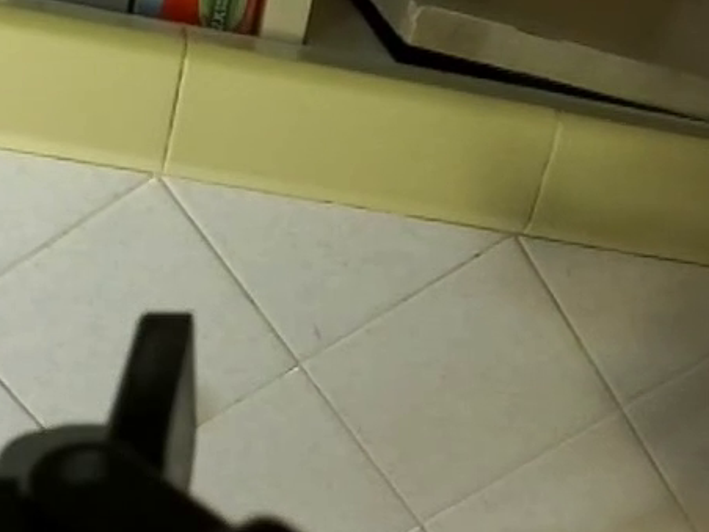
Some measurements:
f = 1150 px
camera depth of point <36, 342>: 19 in
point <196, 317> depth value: 19 in
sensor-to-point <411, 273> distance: 19 in
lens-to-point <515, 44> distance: 22 in
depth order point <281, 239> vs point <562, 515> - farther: Point <562, 515>
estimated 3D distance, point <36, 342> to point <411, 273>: 6 in
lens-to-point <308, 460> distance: 21 in
